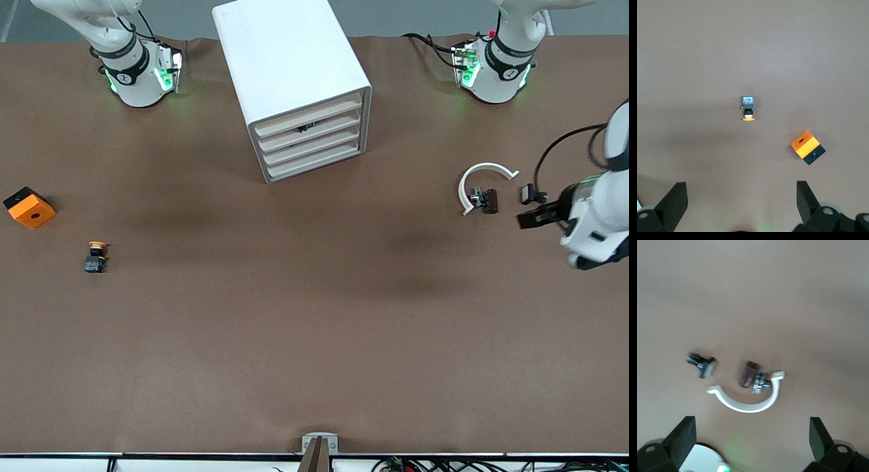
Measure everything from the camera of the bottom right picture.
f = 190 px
1. How far should the end effector advance along its axis to be level with the white C-shaped clip @ (749, 408)?
Options: 33 cm | 20 cm | 54 cm
33 cm
2. In this wrist-cam shot, is the white C-shaped clip @ (749, 408) right of the fingers?
Options: Yes | No
No
